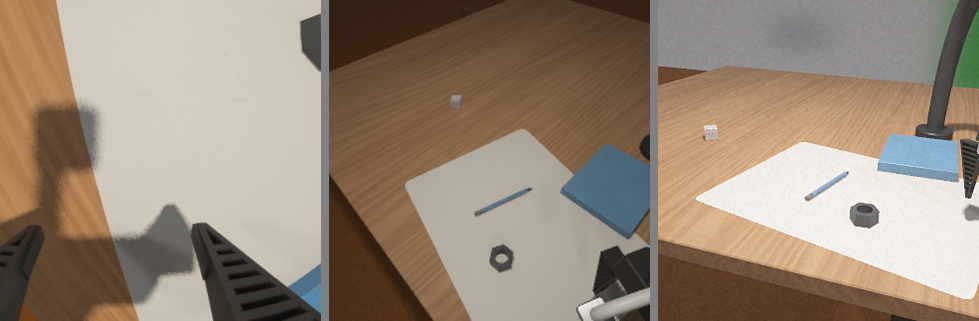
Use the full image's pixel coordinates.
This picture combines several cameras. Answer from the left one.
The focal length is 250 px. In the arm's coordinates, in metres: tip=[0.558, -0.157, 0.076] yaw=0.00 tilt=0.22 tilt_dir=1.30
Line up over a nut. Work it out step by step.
Nut: at (320, 43)
Spot straight below the gripper: (115, 202)
Gap right in the image ≈ 0.131 m
Gap up in the image ≈ 0.100 m
Image right, in the arm's axes = (cos(yaw), sin(yaw)) = (cos(0.00), sin(0.00)) = (1.000, 0.000)
Image up, in the arm's axes = (-sin(yaw), cos(yaw)) = (0.000, 1.000)
Move = gap right · image right + gap up · image up = 0.131 · (1.000, 0.000) + 0.100 · (0.000, 1.000) = (0.131, 0.100) m
Target = tip + move = (0.558, -0.157) + (0.131, 0.100) = (0.689, -0.057) m
Length of the move = √(0.131² + 0.100²) = 0.165 m
Lined up already (within 0.02 m)? 0.165 ≥ 0.02, so no
